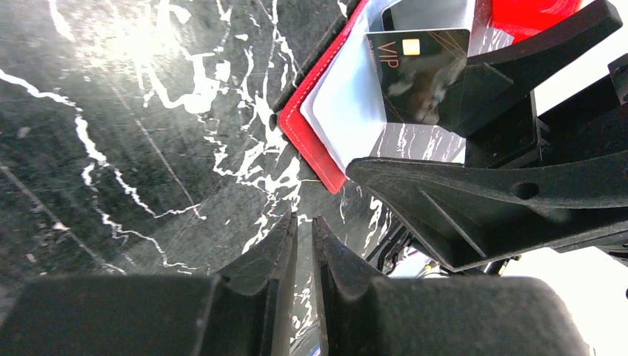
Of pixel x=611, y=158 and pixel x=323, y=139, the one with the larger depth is pixel x=323, y=139.
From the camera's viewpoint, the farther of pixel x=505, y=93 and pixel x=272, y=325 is pixel x=505, y=93.
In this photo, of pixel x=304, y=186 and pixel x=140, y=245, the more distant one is pixel x=304, y=186.
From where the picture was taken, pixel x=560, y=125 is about 17.1 centimetres away.
